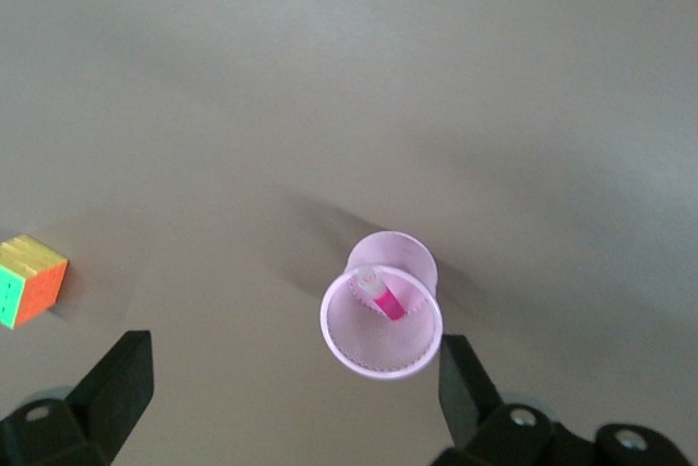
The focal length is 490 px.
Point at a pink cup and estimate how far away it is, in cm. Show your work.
Pixel: (378, 346)
Edges: (371, 235), (388, 379)
Size in the image = sqrt((388 - 371)^2 + (379 - 235)^2) = 145 px
Real size ≈ 12.0 cm
Depth = focal length * real size / size in the image = 490 * 12.0 / 145 = 40.6 cm
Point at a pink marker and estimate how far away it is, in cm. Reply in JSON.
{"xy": [369, 280], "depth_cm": 34.0}
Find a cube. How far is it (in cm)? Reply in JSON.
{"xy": [15, 280], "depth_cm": 46.9}
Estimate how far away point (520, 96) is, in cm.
39.6
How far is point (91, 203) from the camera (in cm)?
50.2
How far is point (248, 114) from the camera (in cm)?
44.8
